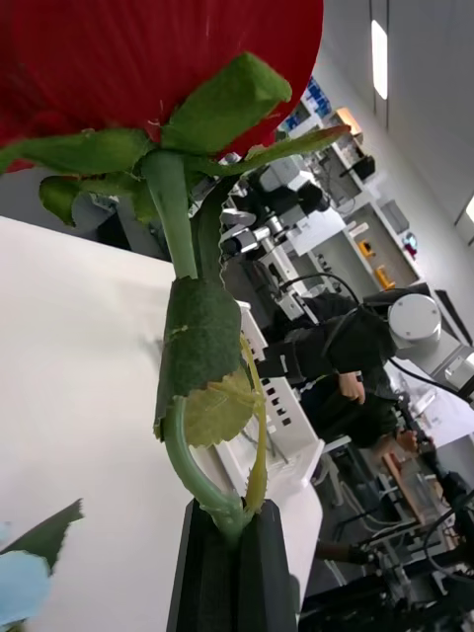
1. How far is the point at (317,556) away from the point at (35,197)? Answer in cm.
Roughly 205 centimeters.
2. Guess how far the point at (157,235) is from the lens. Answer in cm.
Roughly 263 centimeters.
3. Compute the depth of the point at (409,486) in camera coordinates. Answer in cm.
Roughly 301 centimeters.
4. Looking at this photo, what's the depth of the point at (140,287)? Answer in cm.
Roughly 76 centimeters.
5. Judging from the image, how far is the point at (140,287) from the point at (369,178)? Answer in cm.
Roughly 533 centimeters.
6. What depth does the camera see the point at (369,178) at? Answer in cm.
Roughly 532 centimeters.
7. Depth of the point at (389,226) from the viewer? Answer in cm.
Roughly 521 centimeters.
